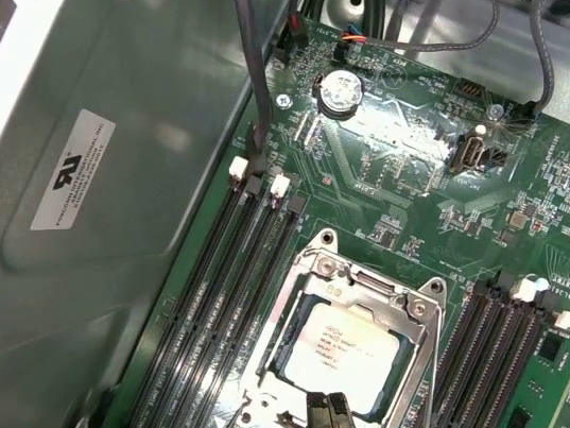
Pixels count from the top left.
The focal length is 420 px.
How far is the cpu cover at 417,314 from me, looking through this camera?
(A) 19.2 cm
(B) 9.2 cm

A

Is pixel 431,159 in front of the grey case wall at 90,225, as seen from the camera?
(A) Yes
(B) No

B

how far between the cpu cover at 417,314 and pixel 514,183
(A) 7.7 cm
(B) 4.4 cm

A

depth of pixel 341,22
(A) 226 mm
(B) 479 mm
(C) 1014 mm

A

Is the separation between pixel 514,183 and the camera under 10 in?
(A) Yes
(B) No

A

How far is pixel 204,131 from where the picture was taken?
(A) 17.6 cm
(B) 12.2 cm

A

